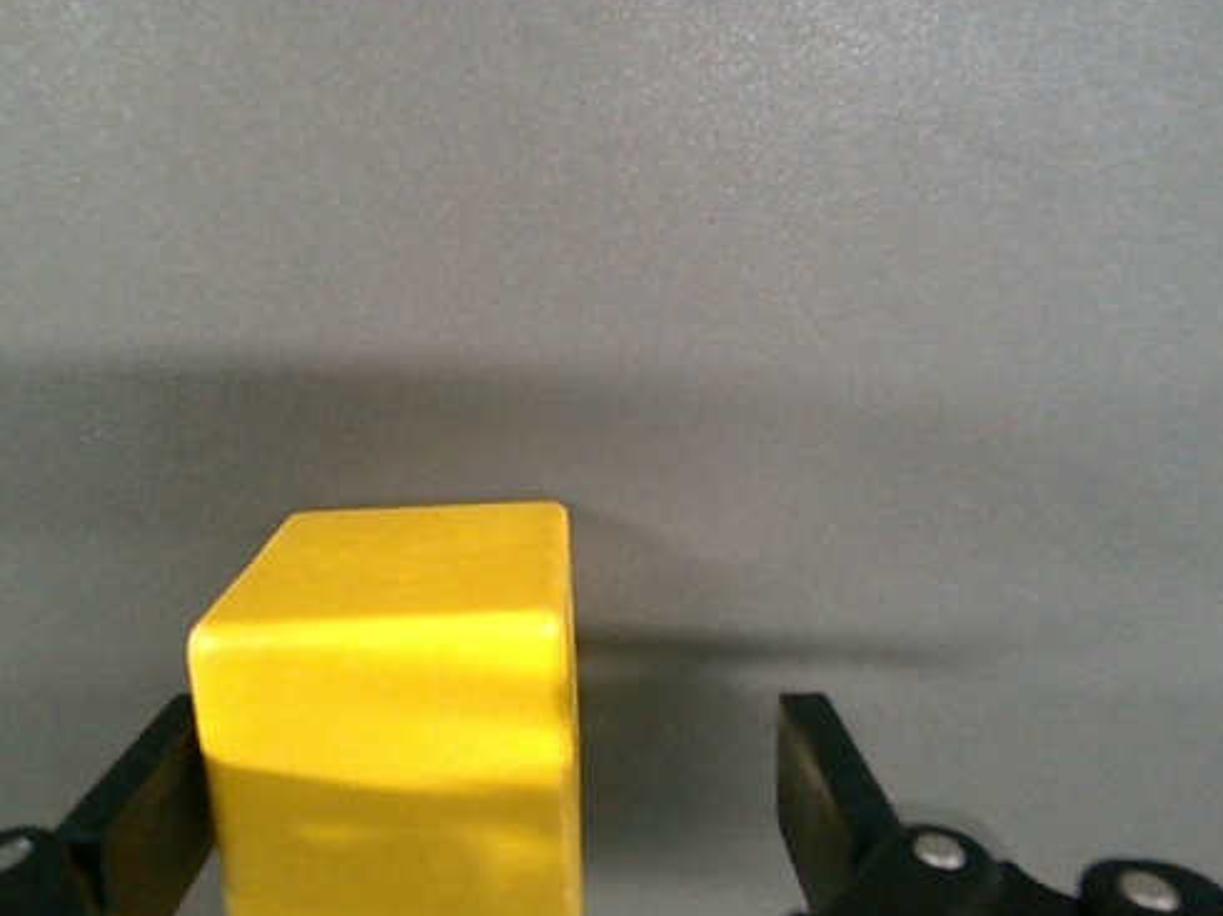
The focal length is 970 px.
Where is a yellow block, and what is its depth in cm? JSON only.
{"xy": [380, 672], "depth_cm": 12.1}
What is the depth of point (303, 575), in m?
0.140
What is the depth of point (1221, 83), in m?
0.160
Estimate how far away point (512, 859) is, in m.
0.126
